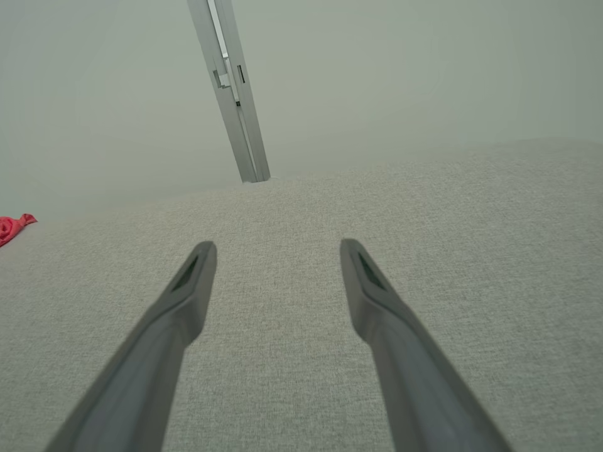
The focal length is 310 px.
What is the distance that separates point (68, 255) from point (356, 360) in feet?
1.205

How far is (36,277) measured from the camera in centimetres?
33.0

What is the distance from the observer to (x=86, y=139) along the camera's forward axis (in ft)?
2.346

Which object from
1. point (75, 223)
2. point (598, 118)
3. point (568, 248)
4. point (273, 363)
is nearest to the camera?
point (273, 363)

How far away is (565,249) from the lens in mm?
257

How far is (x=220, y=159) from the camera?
750 mm

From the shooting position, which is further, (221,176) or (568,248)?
(221,176)

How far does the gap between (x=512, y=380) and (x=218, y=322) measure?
0.190 metres

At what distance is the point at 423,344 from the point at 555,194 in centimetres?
33.4

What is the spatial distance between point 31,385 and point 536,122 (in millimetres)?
934

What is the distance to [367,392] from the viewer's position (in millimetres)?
187

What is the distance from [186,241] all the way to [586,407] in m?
0.333

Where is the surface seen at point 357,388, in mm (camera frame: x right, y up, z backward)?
(33, -97, -189)

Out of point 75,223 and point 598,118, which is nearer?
point 75,223

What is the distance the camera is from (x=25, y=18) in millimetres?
567

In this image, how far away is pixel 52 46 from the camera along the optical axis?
599 millimetres

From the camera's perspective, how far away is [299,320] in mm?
231

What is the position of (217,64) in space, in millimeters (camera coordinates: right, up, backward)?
(-177, 341, -635)

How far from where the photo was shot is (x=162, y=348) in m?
0.068

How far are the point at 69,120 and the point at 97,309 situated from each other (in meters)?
0.654

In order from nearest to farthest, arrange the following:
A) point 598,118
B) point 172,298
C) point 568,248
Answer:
point 172,298, point 568,248, point 598,118

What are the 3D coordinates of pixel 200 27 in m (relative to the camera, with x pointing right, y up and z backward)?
(-0.201, 0.399, -0.595)
